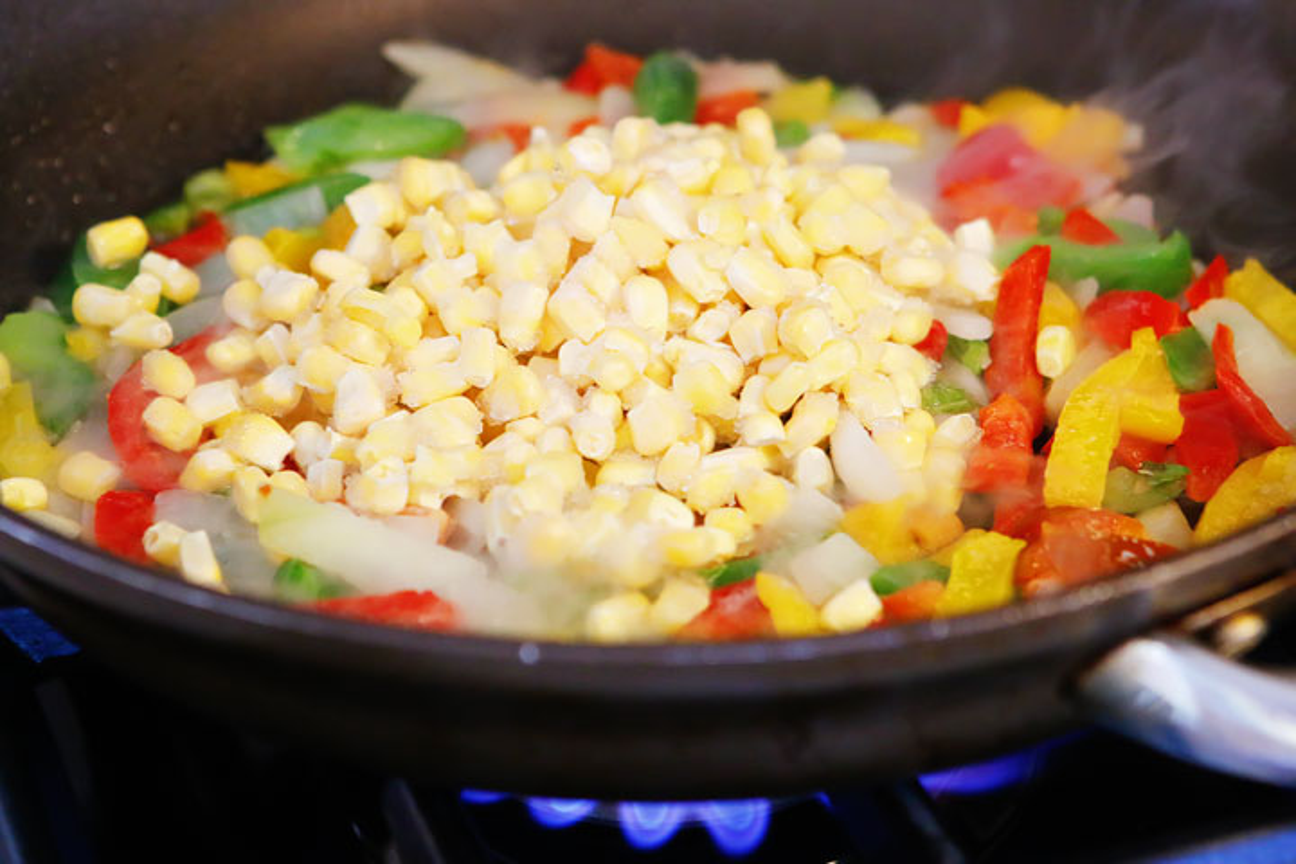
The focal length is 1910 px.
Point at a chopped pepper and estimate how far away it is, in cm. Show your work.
Position in the image: (360, 137)
Opposite edges: (269, 143), (463, 130)
Apparent size = sqrt((463 - 269)**2 + (143 - 130)**2) = 194 px
Real size ~ 4.5 cm
Distance from the camera = focal length * real size / apparent size = 1910 * 4.5 / 194 = 44.3 cm
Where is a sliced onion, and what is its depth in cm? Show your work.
Position in the image: (863, 461)
Opposite edges: (837, 414), (886, 499)
Apparent size = sqrt((886 - 837)**2 + (499 - 414)**2) = 98 px
Real size ~ 1.8 cm
Distance from the camera = focal length * real size / apparent size = 1910 * 1.8 / 98 = 35.1 cm
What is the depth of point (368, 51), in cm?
46.1
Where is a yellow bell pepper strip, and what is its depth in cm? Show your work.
Position in the image: (1106, 420)
Opposite edges: (1048, 504), (1161, 353)
Apparent size = sqrt((1161 - 1048)**2 + (504 - 353)**2) = 189 px
Real size ~ 3.6 cm
Distance from the camera = focal length * real size / apparent size = 1910 * 3.6 / 189 = 36.4 cm
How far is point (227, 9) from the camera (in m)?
0.441
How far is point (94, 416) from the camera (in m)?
0.380
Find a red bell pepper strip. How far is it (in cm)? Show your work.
Position in the image: (1019, 333)
Opposite edges: (1023, 252), (1032, 436)
Apparent size = sqrt((1032 - 1023)**2 + (436 - 252)**2) = 184 px
Real size ~ 3.7 cm
Distance from the camera = focal length * real size / apparent size = 1910 * 3.7 / 184 = 38.4 cm
